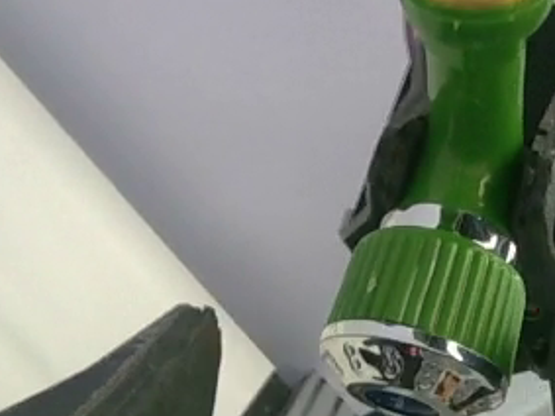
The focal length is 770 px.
Comparing the chrome-capped knob near (x=408, y=358) and the point at (x=153, y=214), the more distant object is the point at (x=153, y=214).
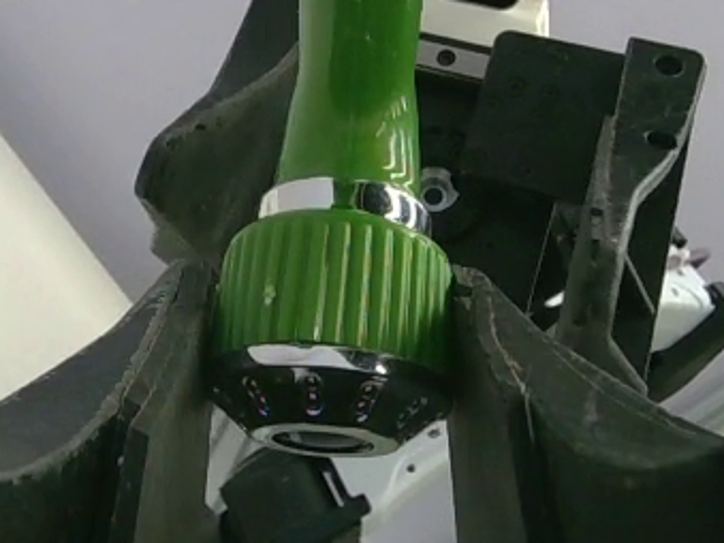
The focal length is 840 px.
Comparing the point at (x=257, y=154) and the green faucet near (x=351, y=78), the more distant object is the point at (x=257, y=154).
